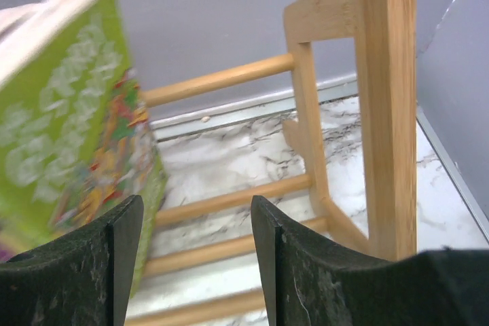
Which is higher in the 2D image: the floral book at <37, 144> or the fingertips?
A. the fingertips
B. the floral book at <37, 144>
B
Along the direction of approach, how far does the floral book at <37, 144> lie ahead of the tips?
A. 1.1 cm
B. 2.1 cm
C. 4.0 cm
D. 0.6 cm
B
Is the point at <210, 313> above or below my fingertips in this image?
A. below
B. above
A
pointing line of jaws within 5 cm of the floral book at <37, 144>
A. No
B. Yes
A
